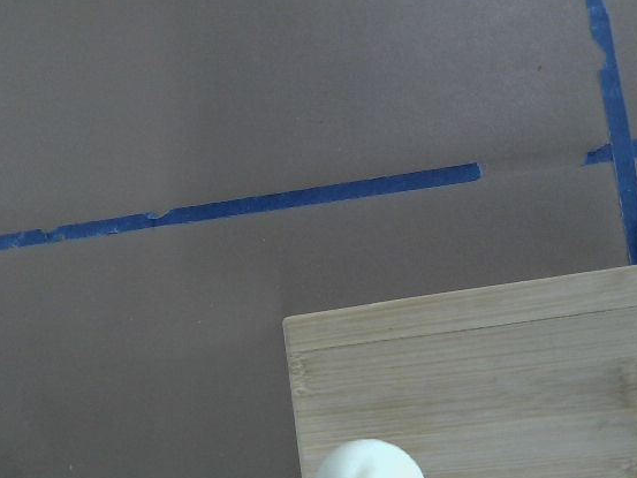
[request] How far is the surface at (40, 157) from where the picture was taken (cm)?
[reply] About 35.9cm.
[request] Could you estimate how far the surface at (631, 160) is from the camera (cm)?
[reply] 27.5cm or so.
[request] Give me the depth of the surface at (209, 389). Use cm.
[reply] That's 31.4cm.
